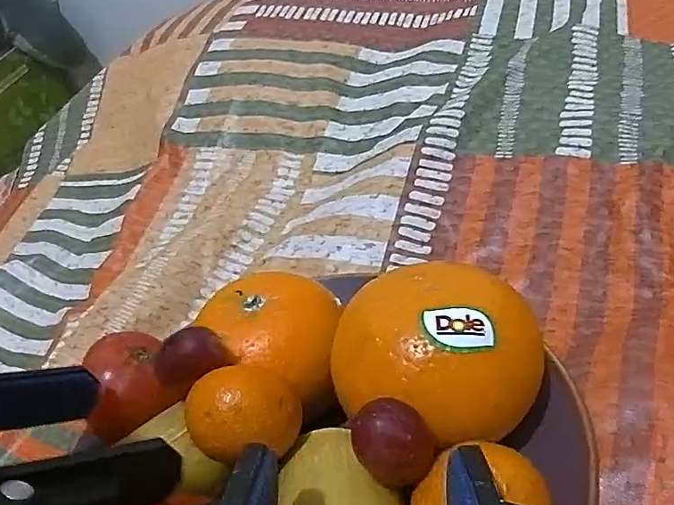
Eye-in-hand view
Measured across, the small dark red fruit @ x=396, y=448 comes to 0.8 inches.
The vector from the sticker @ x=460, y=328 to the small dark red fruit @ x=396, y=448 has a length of 1.5 inches.
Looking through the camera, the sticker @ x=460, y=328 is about 5.9 inches away.
